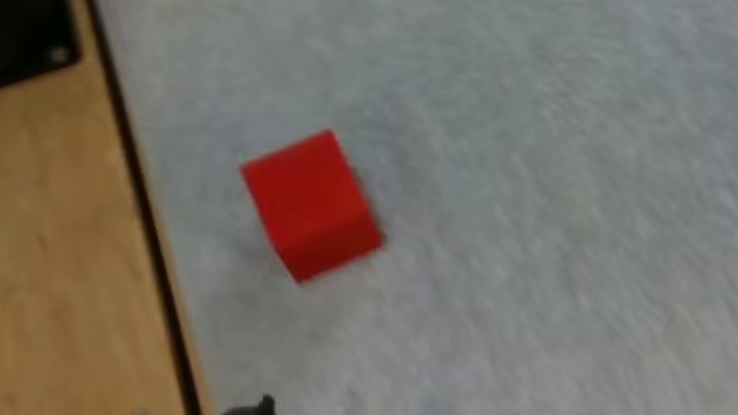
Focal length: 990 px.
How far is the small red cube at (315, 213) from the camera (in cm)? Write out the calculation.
True size: about 5.2 cm
Edge pixels: (286, 148), (338, 265)
Size in the image = sqrt((338 - 286)^2 + (265 - 148)^2) = 128 px
Distance from the camera = focal length * true size / size in the image = 990 * 5.2 / 128 = 40.2 cm
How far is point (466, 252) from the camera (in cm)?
41.2
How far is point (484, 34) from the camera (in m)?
0.460
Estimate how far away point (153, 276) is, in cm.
41.4
